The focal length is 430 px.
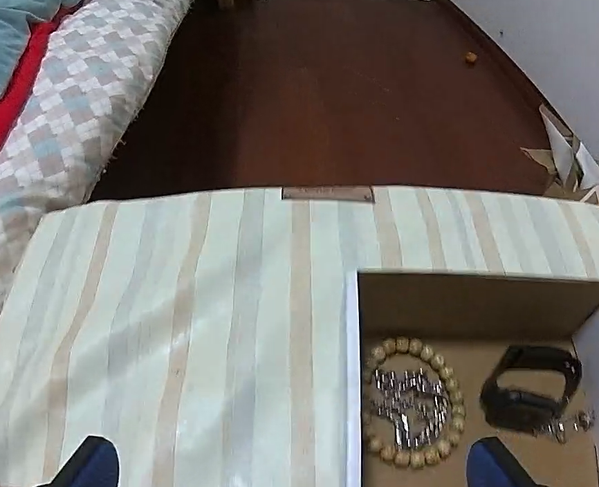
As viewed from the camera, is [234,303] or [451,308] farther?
[234,303]

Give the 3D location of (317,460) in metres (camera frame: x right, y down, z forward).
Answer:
(0.010, 0.117, 0.208)

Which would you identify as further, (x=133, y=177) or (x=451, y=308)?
(x=133, y=177)

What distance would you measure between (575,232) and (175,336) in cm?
33.2

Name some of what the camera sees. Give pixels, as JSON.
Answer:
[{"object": "black wristband", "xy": [532, 386]}, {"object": "wooden bead bracelet", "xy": [453, 393]}]

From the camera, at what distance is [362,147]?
108.0 centimetres

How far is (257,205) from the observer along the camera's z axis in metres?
0.329

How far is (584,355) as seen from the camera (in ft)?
0.755

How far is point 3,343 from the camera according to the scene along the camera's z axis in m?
0.252

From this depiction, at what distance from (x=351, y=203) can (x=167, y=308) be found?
0.159 metres

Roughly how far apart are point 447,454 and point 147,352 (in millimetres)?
191

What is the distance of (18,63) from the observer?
0.462 m

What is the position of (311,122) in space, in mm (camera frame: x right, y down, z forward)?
(34, -339, 1154)

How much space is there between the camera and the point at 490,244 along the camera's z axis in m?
0.305

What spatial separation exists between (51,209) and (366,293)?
317 mm

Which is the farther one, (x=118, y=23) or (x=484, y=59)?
(x=484, y=59)

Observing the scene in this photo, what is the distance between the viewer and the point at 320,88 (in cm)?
127.8

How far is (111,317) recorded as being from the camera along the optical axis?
266mm
